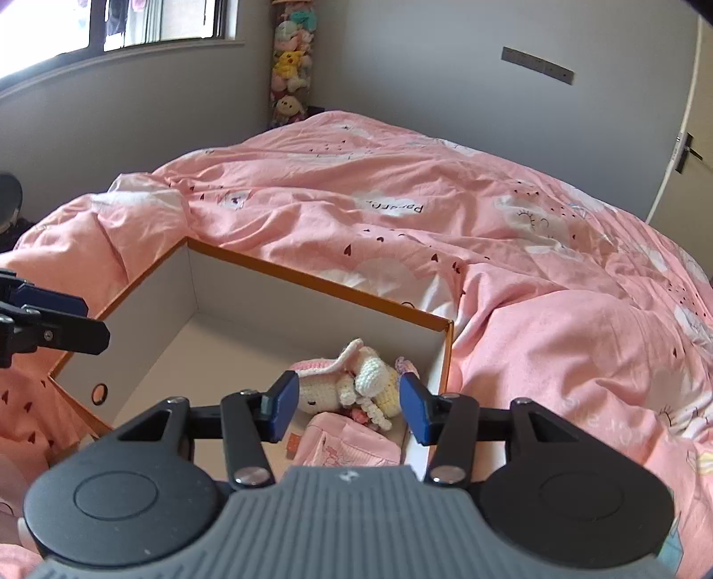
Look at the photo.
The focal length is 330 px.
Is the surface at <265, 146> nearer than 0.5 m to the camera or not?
no

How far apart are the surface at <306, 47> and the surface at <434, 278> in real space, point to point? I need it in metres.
2.021

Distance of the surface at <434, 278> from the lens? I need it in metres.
0.424

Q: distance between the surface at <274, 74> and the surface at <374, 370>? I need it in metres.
2.177

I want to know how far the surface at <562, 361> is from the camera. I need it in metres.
0.267

